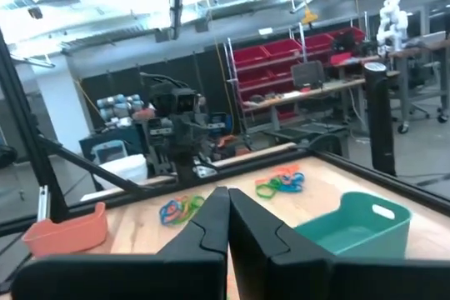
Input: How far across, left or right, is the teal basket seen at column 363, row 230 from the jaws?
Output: right by 0.223 metres
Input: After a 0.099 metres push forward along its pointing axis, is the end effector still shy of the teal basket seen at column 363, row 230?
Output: yes
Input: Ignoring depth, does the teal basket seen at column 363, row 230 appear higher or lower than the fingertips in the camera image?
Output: lower
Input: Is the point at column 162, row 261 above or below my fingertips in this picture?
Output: below
